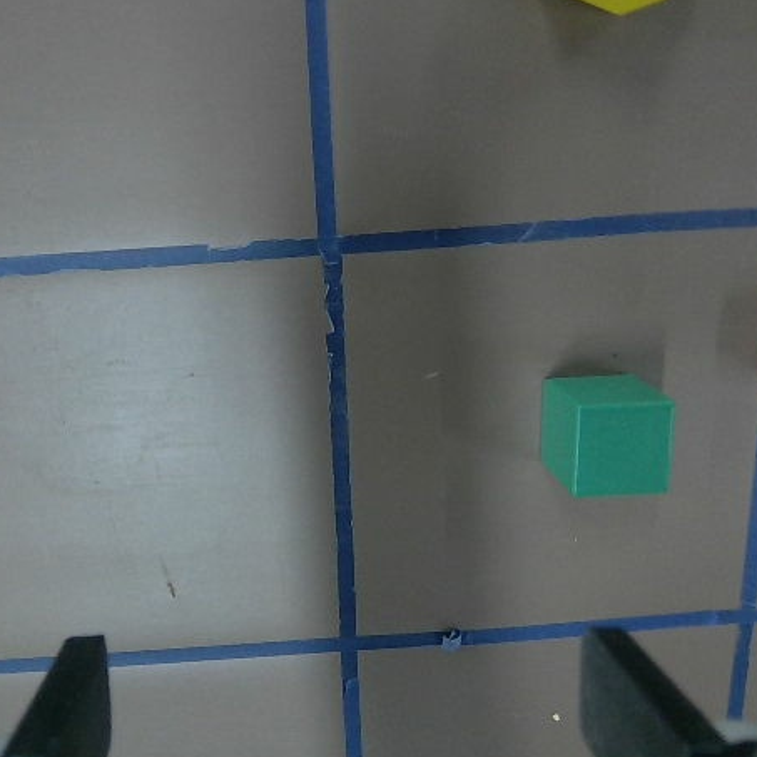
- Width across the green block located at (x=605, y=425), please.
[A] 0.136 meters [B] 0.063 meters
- [B]
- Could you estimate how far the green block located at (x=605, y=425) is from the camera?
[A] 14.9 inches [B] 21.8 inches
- [A]
